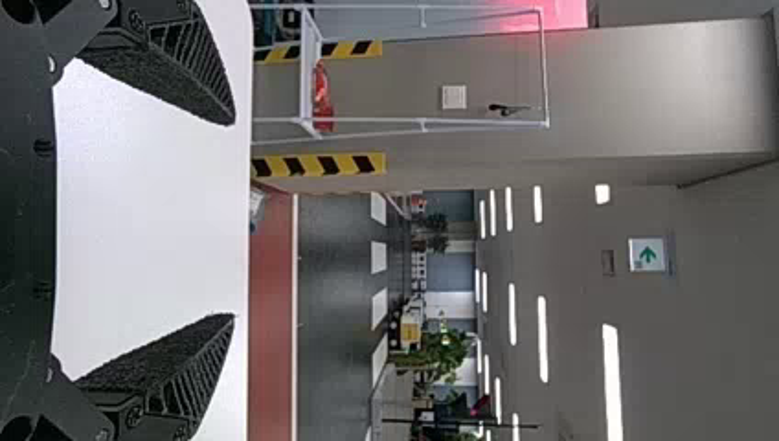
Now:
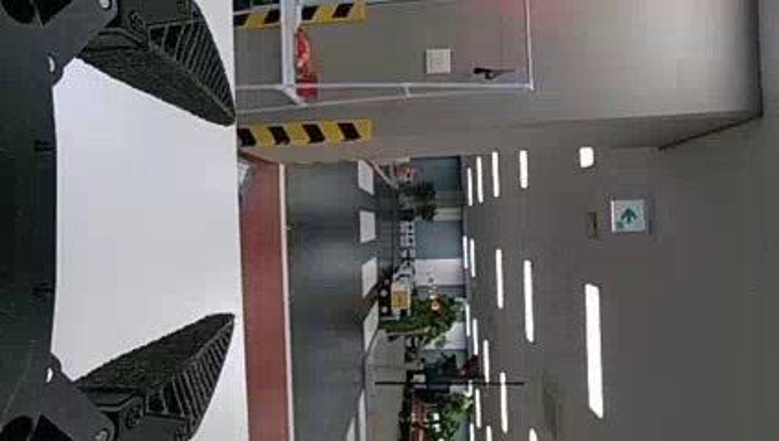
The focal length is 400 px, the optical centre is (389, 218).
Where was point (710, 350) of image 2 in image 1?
[741, 402]
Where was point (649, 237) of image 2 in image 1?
[669, 278]
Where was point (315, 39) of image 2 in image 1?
[332, 75]
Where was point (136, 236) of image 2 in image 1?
[136, 282]
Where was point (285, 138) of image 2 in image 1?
[300, 169]
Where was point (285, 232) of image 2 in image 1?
[296, 262]
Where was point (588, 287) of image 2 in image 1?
[605, 327]
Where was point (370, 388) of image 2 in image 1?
[376, 425]
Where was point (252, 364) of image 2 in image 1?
[256, 398]
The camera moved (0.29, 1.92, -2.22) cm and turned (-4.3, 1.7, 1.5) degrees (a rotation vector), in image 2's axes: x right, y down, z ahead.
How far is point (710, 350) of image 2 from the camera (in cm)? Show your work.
Same point in image 1: (741, 402)
Lens distortion: small
Corrected for the turn = (741, 402) rotated by (4.3, -1.7, -1.5) degrees = (715, 354)
Disparity in x = 715 - 710 = 5 px, too small to triangulate
Depth ~ 229.6 cm
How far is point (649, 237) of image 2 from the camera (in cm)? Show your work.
Same point in image 1: (669, 278)
Lens distortion: small
Corrected for the turn = (669, 278) rotated by (4.3, -1.7, -1.5) degrees = (651, 240)
Disparity in y = 240 - 237 = 3 px, too small to triangulate
Depth ~ 287.3 cm
